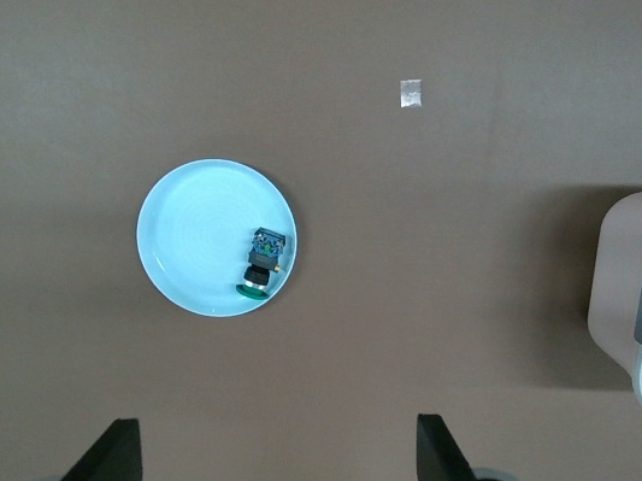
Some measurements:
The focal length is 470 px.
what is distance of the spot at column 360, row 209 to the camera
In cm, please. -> 54.6 cm
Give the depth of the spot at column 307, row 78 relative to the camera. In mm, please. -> 519 mm
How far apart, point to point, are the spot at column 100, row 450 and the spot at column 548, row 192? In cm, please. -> 54.2 cm
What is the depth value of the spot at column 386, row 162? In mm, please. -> 537 mm
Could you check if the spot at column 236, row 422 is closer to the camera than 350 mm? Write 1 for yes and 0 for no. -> 0
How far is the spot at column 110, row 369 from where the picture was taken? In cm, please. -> 58.1 cm
